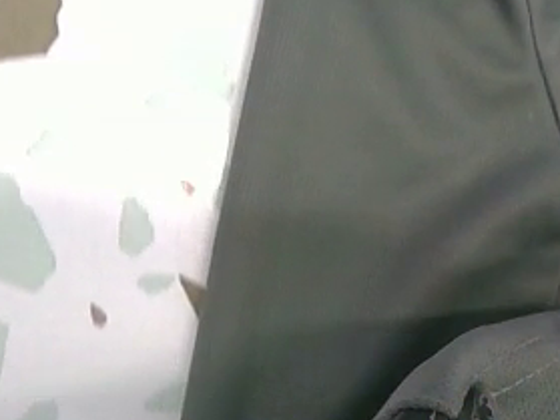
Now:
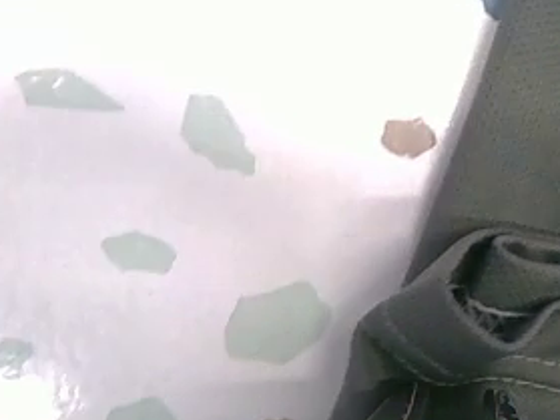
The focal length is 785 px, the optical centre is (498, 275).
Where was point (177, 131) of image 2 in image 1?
out of view
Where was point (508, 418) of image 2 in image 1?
on the gripper
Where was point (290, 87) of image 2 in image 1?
out of view
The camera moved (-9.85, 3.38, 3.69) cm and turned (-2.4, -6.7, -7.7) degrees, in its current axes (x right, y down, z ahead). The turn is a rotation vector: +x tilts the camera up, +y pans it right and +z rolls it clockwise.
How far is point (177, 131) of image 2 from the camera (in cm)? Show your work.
Match in image 1: out of view, so can't triangulate
Depth by eye: about 13.4 cm
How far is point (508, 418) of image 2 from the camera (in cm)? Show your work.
Match in image 1: it moves with the camera, so can't triangulate
Depth by eye: about 12.3 cm
